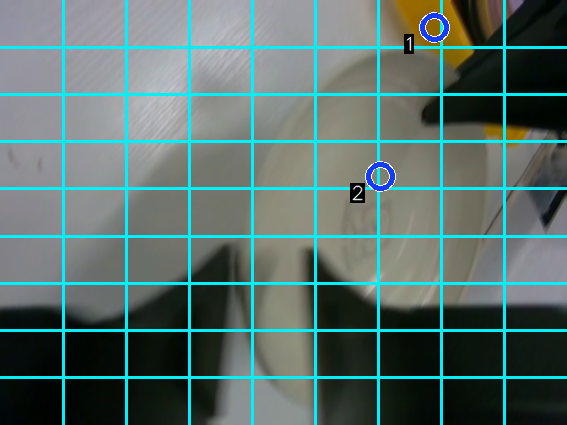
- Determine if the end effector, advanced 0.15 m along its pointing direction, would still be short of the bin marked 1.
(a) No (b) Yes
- b
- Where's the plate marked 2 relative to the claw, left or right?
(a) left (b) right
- b
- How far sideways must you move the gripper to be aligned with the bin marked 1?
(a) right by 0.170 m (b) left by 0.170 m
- a
